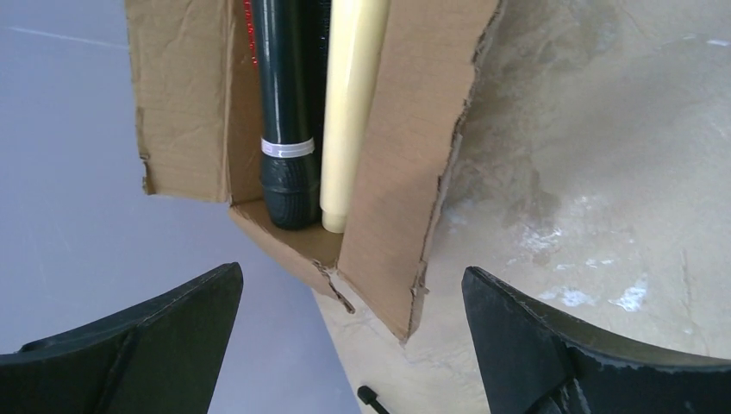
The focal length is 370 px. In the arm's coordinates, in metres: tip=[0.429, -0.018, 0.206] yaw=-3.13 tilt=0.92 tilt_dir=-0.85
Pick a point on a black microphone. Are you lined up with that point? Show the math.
Black microphone: at (290, 163)
Where the gripper would land, going straight down: (405, 249)
Error right in the picture: about -0.111 m
Error up in the picture: about 0.034 m
Picture right, in the arm's axes = (cos(yaw), sin(yaw)) = (cos(-3.13), sin(-3.13)) = (-1.000, -0.012)
Picture up, in the arm's axes = (-sin(yaw), cos(yaw)) = (0.012, -1.000)
Move = error right * picture right + error up * picture up = -0.111 * (-1.000, -0.012) + 0.034 * (0.012, -1.000) = (0.111, -0.033) m
New position = tip + move = (0.429, -0.018) + (0.111, -0.033) = (0.540, -0.051) m
Length of the move = sqrt(0.111^2 + (-0.033)^2) = 0.116 m
Lined up (within 0.02 m)? 0.116 >= 0.02, so no
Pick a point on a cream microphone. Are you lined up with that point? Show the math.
Cream microphone: at (359, 16)
Where the gripper would land, going straight down: (405, 249)
Error right in the picture: about -0.044 m
Error up in the picture: about 0.114 m
Picture right, in the arm's axes = (cos(yaw), sin(yaw)) = (cos(-3.13), sin(-3.13)) = (-1.000, -0.012)
Picture up, in the arm's axes = (-sin(yaw), cos(yaw)) = (0.012, -1.000)
Move = error right * picture right + error up * picture up = -0.044 * (-1.000, -0.012) + 0.114 * (0.012, -1.000) = (0.045, -0.113) m
New position = tip + move = (0.429, -0.018) + (0.045, -0.113) = (0.474, -0.131) m
Length of the move = sqrt(0.045^2 + (-0.113)^2) = 0.122 m
Lined up (within 0.02 m)? 0.122 >= 0.02, so no
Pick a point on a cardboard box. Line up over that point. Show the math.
Cardboard box: at (194, 72)
Where the gripper would land, going straight down: (405, 249)
Error right in the picture: about -0.183 m
Error up in the picture: about 0.097 m
Picture right, in the arm's axes = (cos(yaw), sin(yaw)) = (cos(-3.13), sin(-3.13)) = (-1.000, -0.012)
Picture up, in the arm's axes = (-sin(yaw), cos(yaw)) = (0.012, -1.000)
Move = error right * picture right + error up * picture up = -0.183 * (-1.000, -0.012) + 0.097 * (0.012, -1.000) = (0.184, -0.095) m
New position = tip + move = (0.429, -0.018) + (0.184, -0.095) = (0.613, -0.113) m
Length of the move = sqrt(0.184^2 + (-0.095)^2) = 0.207 m
Lined up to begin with (within 0.02 m)? 0.207 >= 0.02, so no
